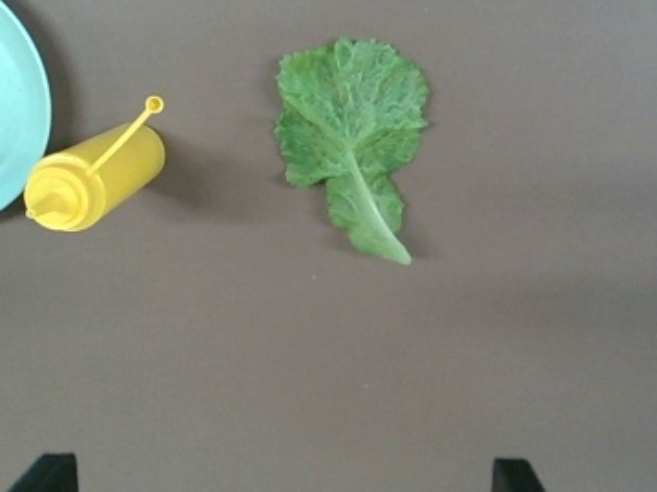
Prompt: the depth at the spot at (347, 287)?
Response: approx. 57.2 cm

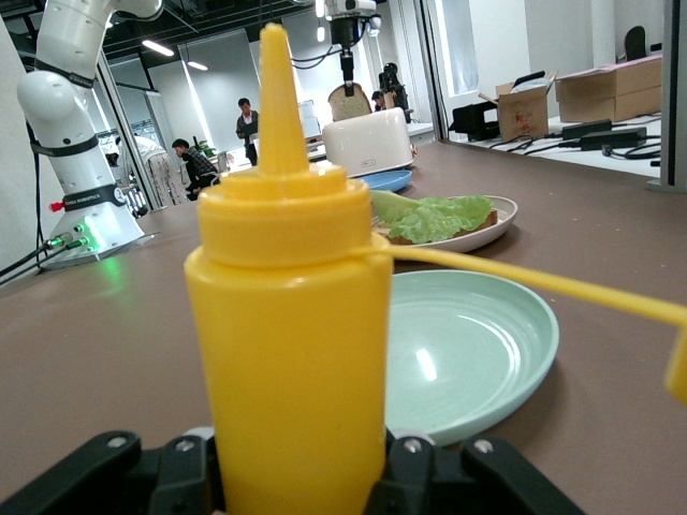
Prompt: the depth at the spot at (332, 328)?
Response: approx. 8.3 cm

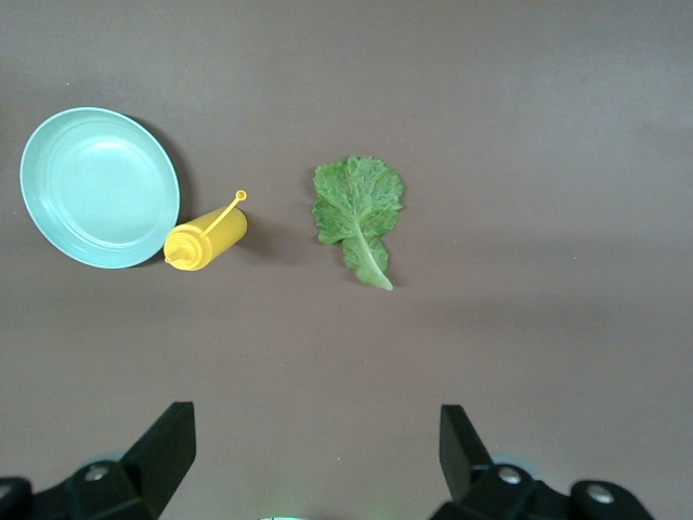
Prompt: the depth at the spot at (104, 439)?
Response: approx. 63.9 cm

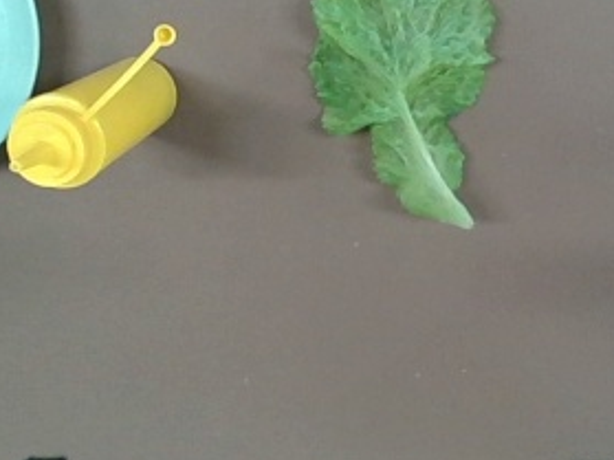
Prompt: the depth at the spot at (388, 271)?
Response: approx. 57.3 cm

